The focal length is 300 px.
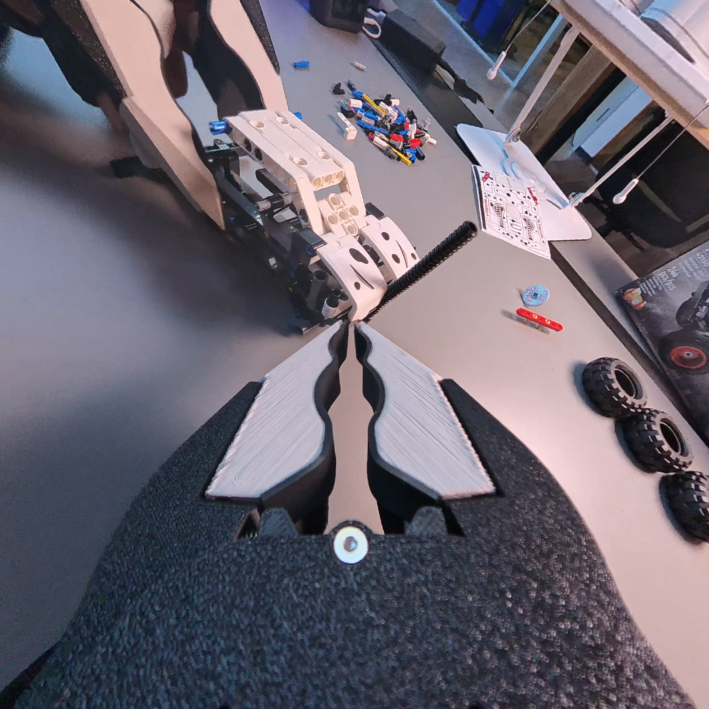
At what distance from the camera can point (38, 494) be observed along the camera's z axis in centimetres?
12.4

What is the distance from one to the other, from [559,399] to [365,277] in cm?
23.0

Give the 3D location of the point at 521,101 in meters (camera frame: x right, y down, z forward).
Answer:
(1.674, -2.542, 2.987)

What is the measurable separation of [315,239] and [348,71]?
15.99 inches

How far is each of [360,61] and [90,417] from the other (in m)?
0.540

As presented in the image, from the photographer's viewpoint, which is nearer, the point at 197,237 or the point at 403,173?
the point at 197,237

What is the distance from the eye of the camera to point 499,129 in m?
0.506

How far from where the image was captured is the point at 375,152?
333 mm

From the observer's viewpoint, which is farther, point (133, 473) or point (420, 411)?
point (133, 473)

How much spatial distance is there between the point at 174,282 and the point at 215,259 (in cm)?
3.2

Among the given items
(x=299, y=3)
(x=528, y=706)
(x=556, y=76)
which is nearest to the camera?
(x=528, y=706)

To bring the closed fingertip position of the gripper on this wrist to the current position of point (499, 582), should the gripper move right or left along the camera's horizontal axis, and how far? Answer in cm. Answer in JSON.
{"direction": "right", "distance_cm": 2.3}

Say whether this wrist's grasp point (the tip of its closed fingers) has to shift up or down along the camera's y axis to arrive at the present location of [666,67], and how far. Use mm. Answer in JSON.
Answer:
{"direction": "up", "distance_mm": 249}

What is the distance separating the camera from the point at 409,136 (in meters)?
0.360

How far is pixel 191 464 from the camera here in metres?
0.069

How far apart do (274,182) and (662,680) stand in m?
0.193

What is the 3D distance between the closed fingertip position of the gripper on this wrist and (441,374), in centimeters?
10.7

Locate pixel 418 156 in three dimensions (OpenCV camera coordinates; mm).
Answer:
(77, -239, 359)

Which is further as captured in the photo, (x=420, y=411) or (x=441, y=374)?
(x=441, y=374)

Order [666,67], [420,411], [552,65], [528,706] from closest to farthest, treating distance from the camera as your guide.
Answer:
[528,706] < [420,411] < [666,67] < [552,65]

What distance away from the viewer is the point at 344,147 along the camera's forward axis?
314 mm

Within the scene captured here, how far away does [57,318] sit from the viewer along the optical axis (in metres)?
0.154

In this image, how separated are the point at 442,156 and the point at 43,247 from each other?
415 mm

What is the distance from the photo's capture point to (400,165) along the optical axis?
1.114 ft

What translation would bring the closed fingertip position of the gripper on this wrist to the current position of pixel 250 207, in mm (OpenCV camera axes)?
(-56, -64, 6)

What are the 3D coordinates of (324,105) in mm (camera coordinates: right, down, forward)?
(-34, -281, 336)

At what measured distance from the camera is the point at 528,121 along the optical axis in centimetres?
280.3
